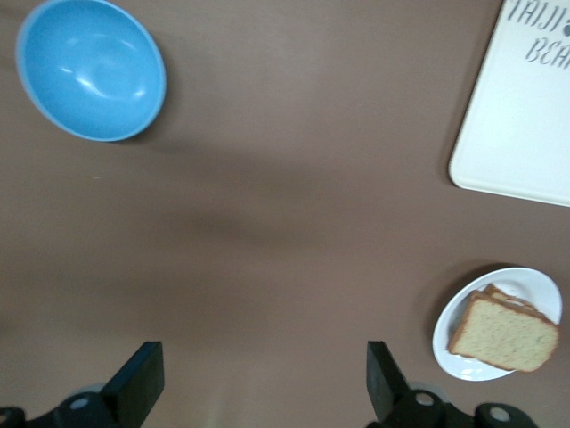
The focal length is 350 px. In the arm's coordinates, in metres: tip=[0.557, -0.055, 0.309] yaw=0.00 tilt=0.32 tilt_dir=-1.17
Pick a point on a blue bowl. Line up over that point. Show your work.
Blue bowl: pixel (90, 64)
Going straight down, the gripper lands at: (248, 178)
Gap right in the picture ≈ -0.163 m
Gap up in the picture ≈ 0.140 m
Picture right, in the arm's axes = (cos(yaw), sin(yaw)) = (cos(0.00), sin(0.00)) = (1.000, 0.000)
Picture up, in the arm's axes = (-sin(yaw), cos(yaw)) = (0.000, 1.000)
Move = gap right · picture right + gap up · picture up = -0.163 · (1.000, 0.000) + 0.140 · (0.000, 1.000) = (-0.163, 0.140) m
New position = tip + move = (0.557, -0.055) + (-0.163, 0.140) = (0.394, 0.085) m
Length of the move = √((-0.163)² + 0.140²) = 0.215 m
Lined up already (within 0.02 m)? 0.215 ≥ 0.02, so no
